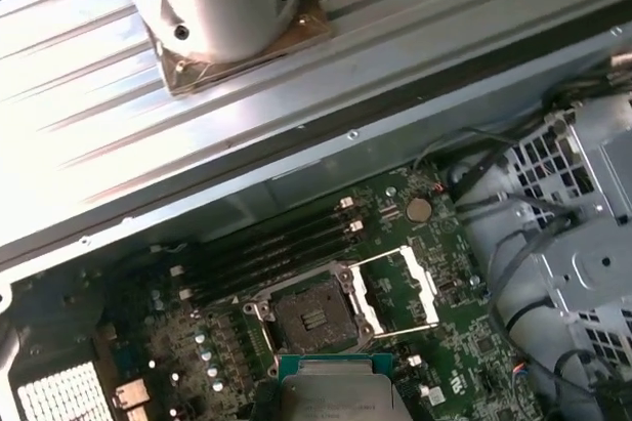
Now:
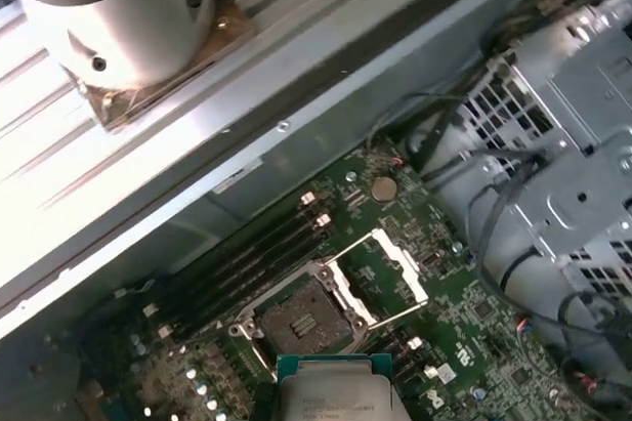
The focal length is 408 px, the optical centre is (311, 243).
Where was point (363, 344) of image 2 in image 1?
[365, 350]
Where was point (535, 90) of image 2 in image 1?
[585, 152]
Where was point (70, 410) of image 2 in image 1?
[85, 345]
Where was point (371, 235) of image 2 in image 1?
[399, 250]
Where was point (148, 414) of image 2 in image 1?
[151, 366]
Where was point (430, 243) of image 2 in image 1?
[450, 271]
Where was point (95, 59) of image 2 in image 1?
[179, 27]
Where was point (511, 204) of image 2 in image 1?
[538, 253]
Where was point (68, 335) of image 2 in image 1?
[99, 276]
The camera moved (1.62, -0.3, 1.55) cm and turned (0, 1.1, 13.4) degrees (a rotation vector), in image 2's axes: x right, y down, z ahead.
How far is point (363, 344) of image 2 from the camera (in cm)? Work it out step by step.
Same point in image 1: (365, 350)
Lens distortion: small
With the camera's turn undone = (365, 350) rotated by (0, -1.1, -13.4) degrees = (380, 335)
Disparity in x = 380 - 363 = 17 px
Pixels from centre = 380 - 311 = 69 px
Depth = (focal length * move right - pixels from centre * move ahead) / disparity = (408 * 1.62 - 69 * 1.55) / 17 = (660.96 - 106.95) / 17 = 554.01 / 17 = 32.6 cm
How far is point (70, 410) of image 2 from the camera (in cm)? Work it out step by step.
Same point in image 1: (85, 345)
Lens distortion: small
With the camera's turn undone = (85, 345) rotated by (0, -1.1, -13.4) degrees = (105, 397)
Disparity in x = 105 - 70 = 35 px
Pixels from centre = 105 - 311 = -206 px
Depth = (focal length * move right - pixels from centre * move ahead) / disparity = (408 * 1.62 - (-206) * 1.55) / 35 = (660.96 - (-319.3)) / 35 = 980.26 / 35 = 28.0 cm
